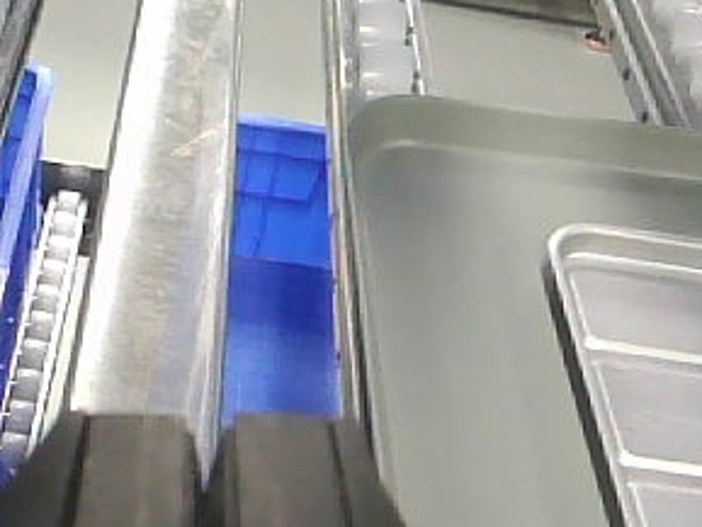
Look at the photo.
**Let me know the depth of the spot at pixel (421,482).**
334 millimeters

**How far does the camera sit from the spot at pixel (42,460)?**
101 millimeters

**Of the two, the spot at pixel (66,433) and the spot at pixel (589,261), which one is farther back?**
the spot at pixel (589,261)

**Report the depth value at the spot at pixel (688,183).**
462 millimeters

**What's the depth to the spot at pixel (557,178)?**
451 millimeters

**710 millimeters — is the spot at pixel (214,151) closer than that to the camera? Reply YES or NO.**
YES

